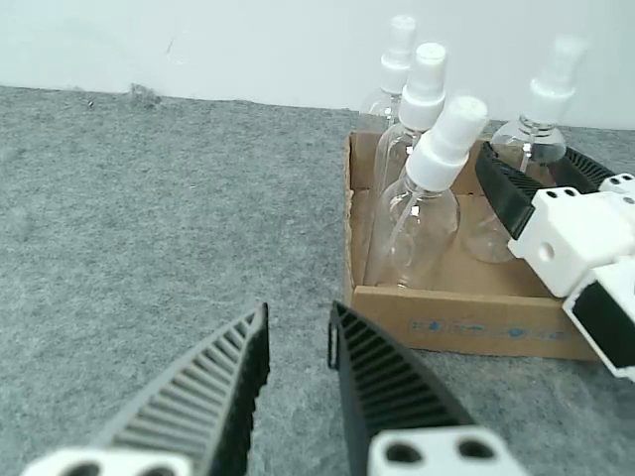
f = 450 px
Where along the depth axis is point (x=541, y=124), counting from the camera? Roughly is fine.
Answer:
Approx. 0.25 m.
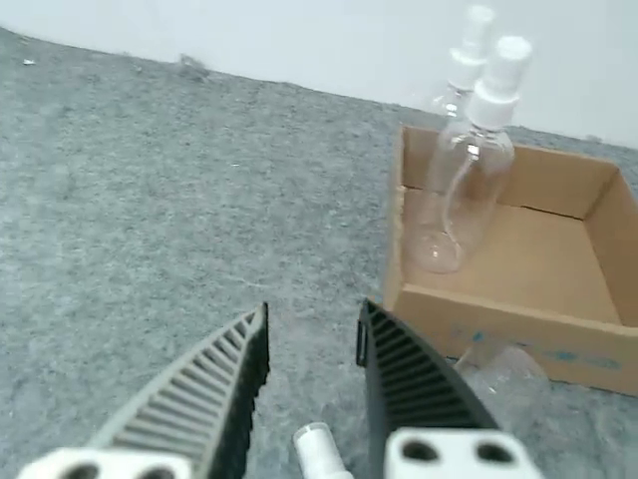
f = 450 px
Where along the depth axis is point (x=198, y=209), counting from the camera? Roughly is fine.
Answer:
Approx. 0.31 m.
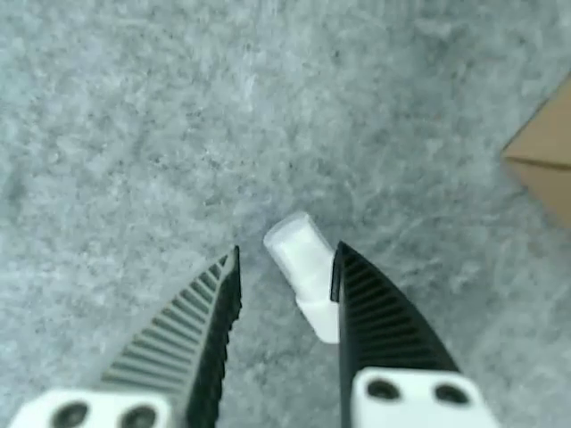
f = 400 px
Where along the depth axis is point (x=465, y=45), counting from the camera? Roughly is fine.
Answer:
Approx. 0.14 m.
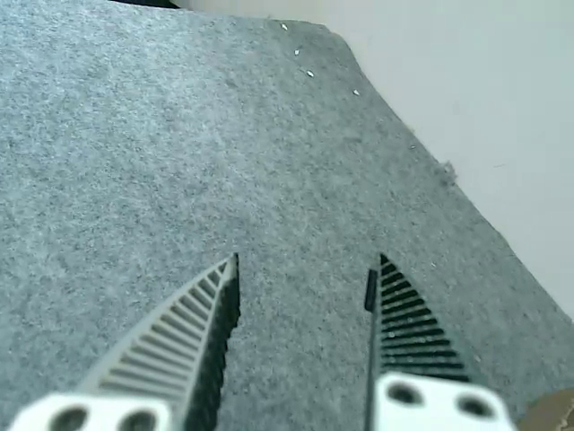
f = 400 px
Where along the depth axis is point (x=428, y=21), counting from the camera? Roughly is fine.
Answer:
Approx. 0.48 m.
